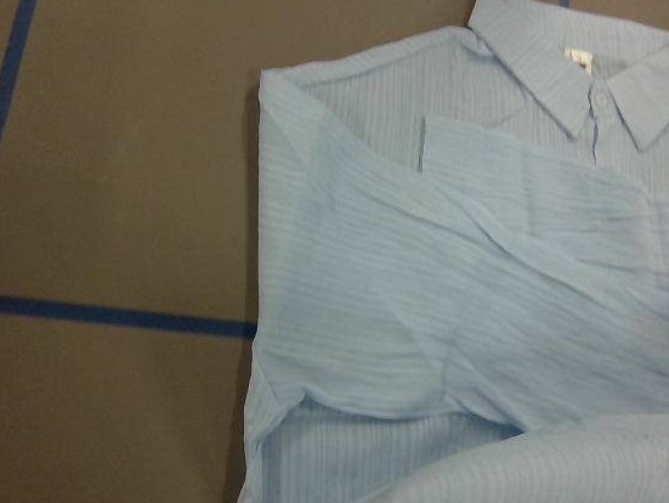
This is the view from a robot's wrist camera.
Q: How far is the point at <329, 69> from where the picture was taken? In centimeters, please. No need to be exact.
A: It's 41 centimeters away.
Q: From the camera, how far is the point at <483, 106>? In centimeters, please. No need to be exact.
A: The camera is 43 centimeters from the point at <483, 106>.
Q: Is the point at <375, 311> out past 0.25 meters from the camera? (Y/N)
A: Y
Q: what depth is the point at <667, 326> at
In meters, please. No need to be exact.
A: It's about 0.41 meters away.
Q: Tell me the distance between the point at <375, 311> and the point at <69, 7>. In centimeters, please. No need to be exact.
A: They're about 28 centimeters apart.
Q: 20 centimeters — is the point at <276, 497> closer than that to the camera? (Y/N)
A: N
